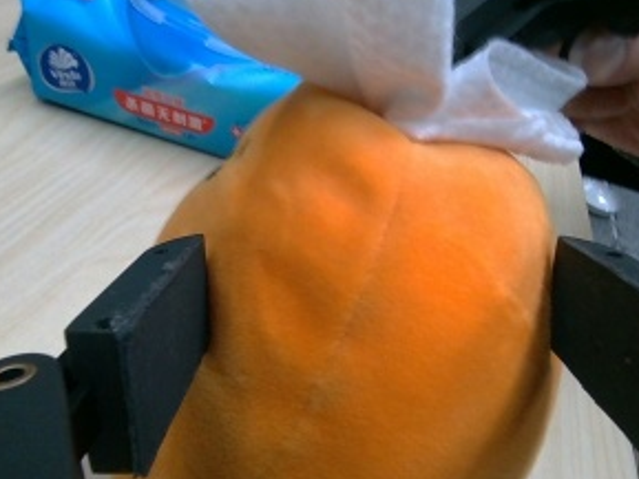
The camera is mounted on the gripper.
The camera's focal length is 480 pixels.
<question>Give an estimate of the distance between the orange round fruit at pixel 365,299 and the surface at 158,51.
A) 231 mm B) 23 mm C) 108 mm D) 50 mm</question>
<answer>A</answer>
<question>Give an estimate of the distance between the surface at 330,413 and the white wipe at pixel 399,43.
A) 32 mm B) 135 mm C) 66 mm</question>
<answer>C</answer>
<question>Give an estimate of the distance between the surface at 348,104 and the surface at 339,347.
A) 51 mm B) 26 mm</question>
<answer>A</answer>
